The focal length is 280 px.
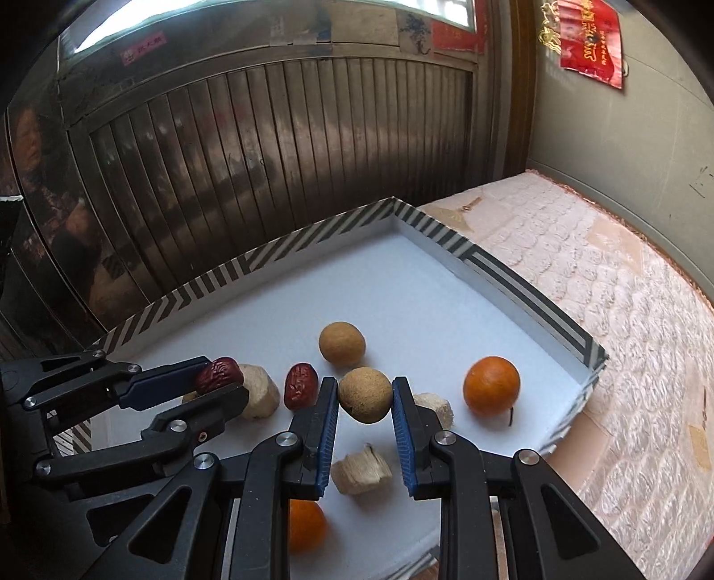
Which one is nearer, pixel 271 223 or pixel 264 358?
pixel 264 358

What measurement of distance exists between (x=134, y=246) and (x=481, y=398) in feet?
1.13

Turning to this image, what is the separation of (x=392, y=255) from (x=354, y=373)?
148 millimetres

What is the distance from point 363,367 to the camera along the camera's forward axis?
0.381 feet

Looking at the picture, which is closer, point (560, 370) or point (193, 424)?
point (193, 424)

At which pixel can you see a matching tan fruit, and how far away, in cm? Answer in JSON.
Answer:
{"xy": [342, 344], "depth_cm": 15.2}

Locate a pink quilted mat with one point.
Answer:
(625,290)

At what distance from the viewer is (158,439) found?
7.2cm

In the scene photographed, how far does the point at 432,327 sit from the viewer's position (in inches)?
7.18

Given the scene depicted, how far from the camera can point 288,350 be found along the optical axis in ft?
0.58

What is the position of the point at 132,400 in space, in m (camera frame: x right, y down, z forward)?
(-0.106, 0.039, 0.092)

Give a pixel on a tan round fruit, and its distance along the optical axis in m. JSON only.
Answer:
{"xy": [365, 394], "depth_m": 0.107}

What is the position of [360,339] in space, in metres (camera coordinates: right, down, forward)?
(0.001, 0.013, 0.156)

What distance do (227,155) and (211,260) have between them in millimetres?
129

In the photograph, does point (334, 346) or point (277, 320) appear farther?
point (277, 320)

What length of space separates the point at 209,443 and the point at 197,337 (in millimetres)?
89

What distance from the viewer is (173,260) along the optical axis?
265 millimetres

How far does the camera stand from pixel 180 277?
0.28 meters

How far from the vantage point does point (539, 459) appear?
0.06 metres

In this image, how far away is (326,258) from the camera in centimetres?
23.8
